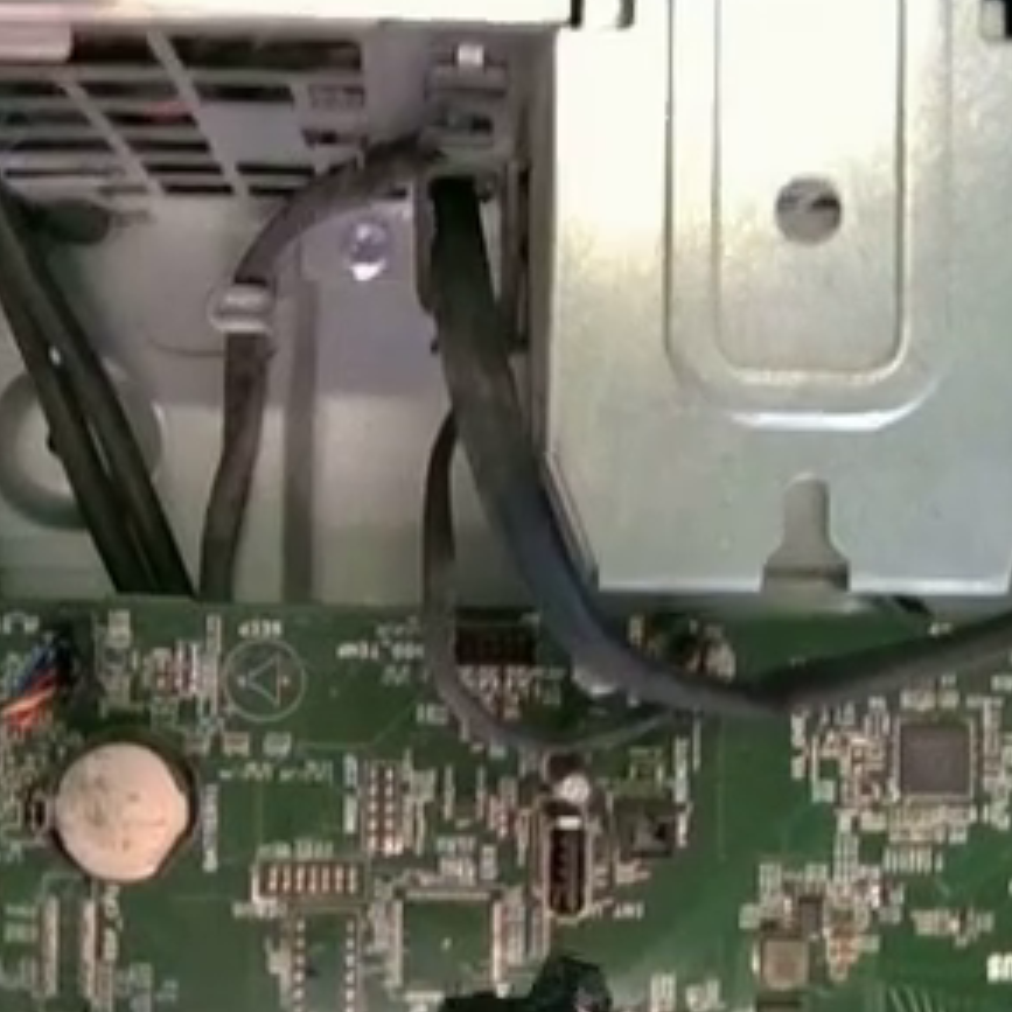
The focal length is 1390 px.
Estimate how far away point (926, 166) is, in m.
0.131
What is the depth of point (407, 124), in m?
0.170
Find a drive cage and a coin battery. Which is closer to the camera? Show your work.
Drive cage: at (800, 138), depth ≈ 13.0 cm
Coin battery: at (120, 814), depth ≈ 20.4 cm
Depths: 13.0 < 20.4
Closer: drive cage
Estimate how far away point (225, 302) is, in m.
0.222
